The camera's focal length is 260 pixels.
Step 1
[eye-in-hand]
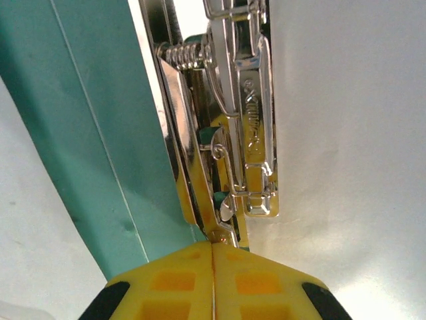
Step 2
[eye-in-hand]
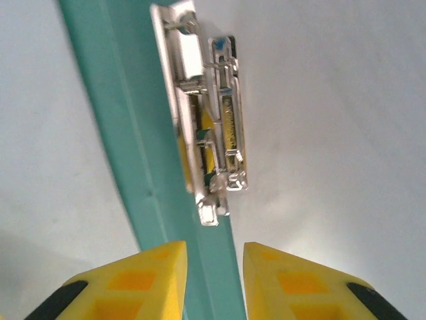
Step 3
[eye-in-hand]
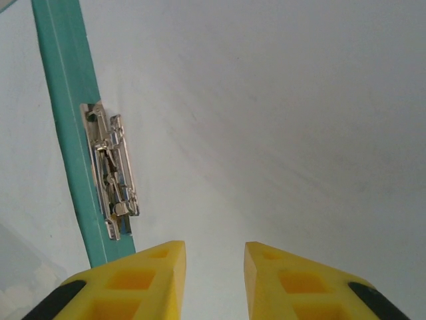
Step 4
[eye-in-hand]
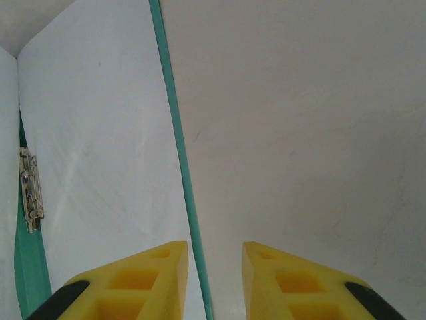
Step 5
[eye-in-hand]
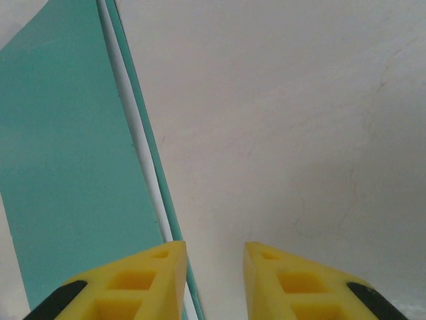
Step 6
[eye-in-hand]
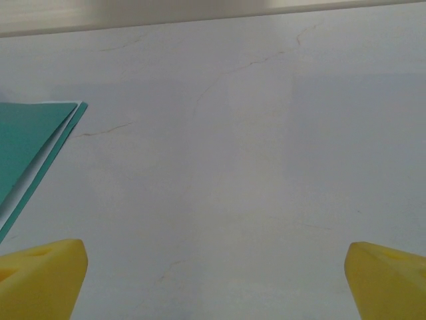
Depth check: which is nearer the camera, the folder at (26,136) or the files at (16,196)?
The files.
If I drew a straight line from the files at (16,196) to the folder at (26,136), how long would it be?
73 mm.
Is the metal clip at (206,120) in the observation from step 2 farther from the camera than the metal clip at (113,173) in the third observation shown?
No.
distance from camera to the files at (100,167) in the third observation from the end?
226 mm.
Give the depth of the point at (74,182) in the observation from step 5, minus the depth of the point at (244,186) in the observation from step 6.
45 mm.
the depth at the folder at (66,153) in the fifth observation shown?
238 mm.
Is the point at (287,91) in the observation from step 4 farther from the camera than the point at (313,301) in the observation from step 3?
Yes.
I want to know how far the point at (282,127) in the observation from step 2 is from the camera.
118 mm.
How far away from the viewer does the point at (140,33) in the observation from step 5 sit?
171 mm.
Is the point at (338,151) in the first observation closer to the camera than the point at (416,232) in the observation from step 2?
Yes.
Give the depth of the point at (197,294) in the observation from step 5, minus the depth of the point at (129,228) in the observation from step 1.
78 mm.
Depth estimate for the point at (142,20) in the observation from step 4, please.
193 mm.
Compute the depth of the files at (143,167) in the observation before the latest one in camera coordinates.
184 mm.
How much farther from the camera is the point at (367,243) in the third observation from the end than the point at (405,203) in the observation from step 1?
43 mm.
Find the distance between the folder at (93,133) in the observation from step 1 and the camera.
76 mm.
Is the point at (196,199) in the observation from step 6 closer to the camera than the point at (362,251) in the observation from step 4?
No.
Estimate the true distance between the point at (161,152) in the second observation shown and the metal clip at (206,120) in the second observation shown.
28 mm.
